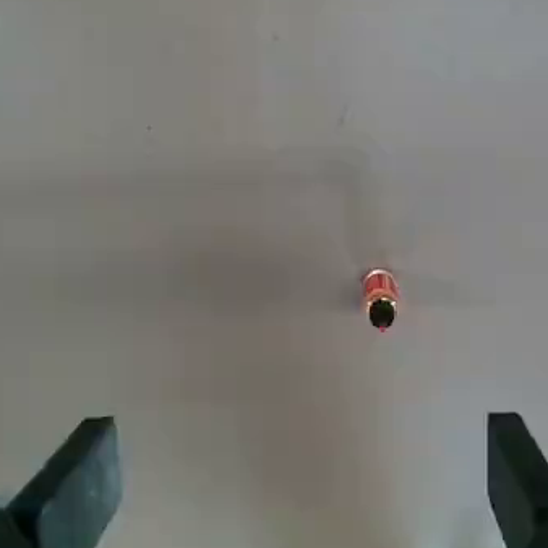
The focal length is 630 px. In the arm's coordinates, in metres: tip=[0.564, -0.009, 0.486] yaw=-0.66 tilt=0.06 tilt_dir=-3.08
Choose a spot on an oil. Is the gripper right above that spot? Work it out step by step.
Oil: at (380, 302)
Going straight down, the gripper lands at: (355, 179)
Gap right in the image ≈ 0.022 m
Gap up in the image ≈ -0.105 m
Image right, in the arm's axes = (cos(yaw), sin(yaw)) = (cos(-0.66), sin(-0.66)) = (0.790, -0.613)
Image up, in the arm's axes = (-sin(yaw), cos(yaw)) = (0.613, 0.790)
Move = gap right × image right + gap up × image up = 0.022 × (0.790, -0.613) + (-0.105) × (0.613, 0.790) = (-0.047, -0.096) m
New position = tip + move = (0.564, -0.009) + (-0.047, -0.096) = (0.517, -0.105) m
Length of the move = √((-0.047)² + (-0.096)²) = 0.107 m
Lined up (within 0.02 m)? 0.107 ≥ 0.02, so no
